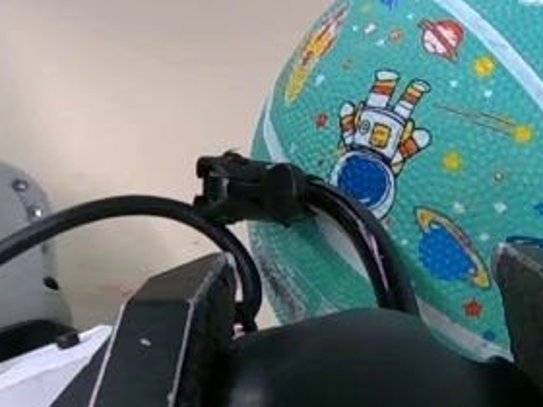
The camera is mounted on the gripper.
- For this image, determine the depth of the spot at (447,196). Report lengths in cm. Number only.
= 18.7
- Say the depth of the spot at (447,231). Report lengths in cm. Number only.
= 18.7
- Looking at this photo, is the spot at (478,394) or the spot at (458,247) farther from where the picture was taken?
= spot at (458,247)
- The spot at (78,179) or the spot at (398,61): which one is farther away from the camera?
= spot at (78,179)
